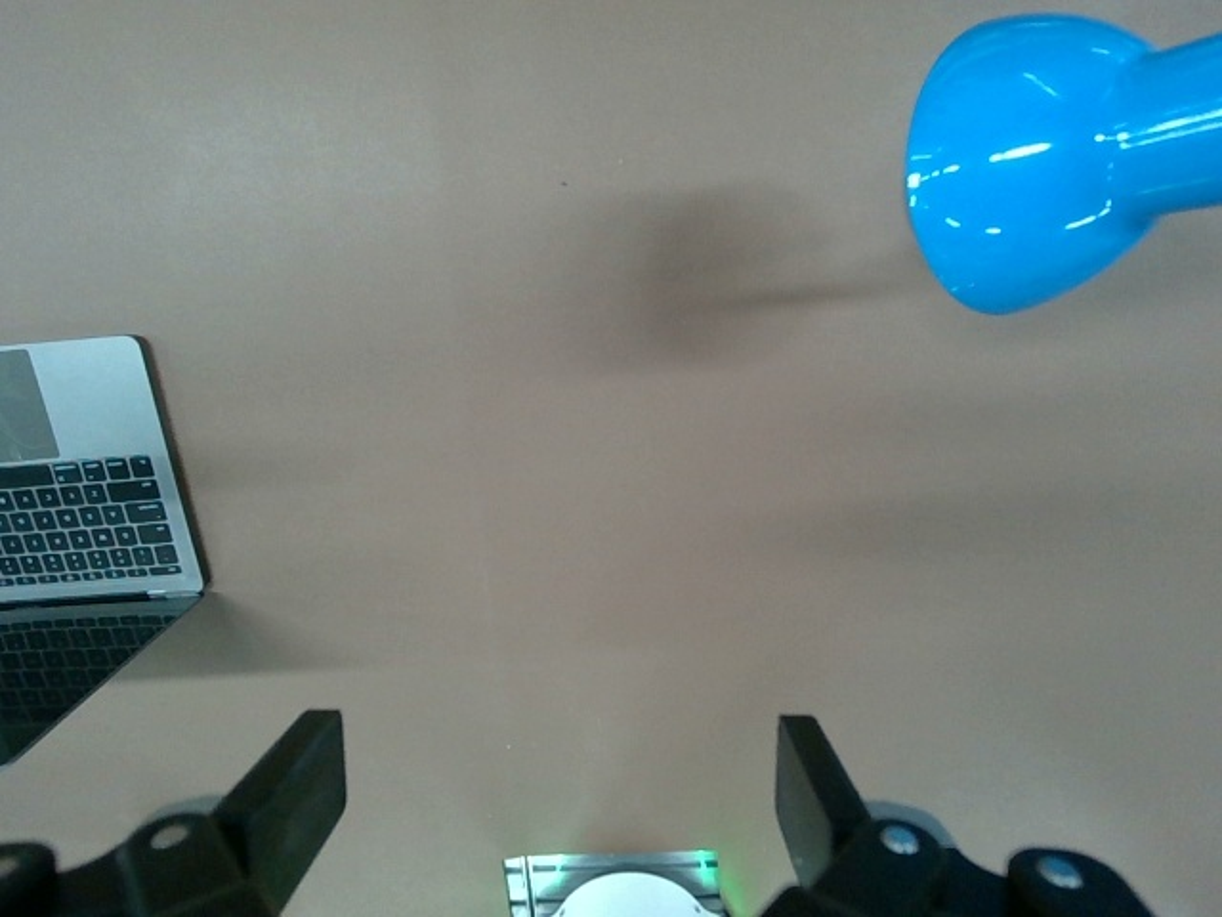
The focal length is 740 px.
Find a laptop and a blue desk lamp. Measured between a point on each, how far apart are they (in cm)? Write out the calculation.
Laptop: at (100, 545), depth ≈ 59.0 cm
Blue desk lamp: at (1058, 134), depth ≈ 26.2 cm
Offset in the image plane ≈ 60.3 cm
Depth offset = 59.0 - 26.2 = 32.8 cm
Distance = √(offset in the image plane² + depth offset²) = √(60.3² + 32.8²) = 68.6 cm
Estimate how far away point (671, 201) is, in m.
0.52
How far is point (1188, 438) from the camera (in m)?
0.55
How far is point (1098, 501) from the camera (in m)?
0.57
